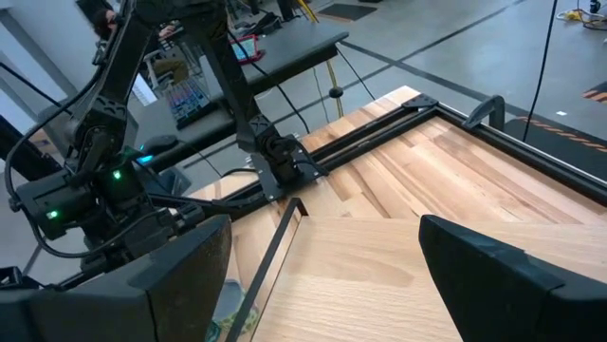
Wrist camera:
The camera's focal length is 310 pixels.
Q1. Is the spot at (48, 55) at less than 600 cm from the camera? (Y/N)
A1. Y

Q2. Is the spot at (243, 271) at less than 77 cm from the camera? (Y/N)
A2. Y

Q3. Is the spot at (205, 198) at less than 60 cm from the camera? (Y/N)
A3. N

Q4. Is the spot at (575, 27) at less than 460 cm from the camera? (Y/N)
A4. Y

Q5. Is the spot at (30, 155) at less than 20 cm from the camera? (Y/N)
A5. N

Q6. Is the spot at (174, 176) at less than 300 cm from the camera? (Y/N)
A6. Y

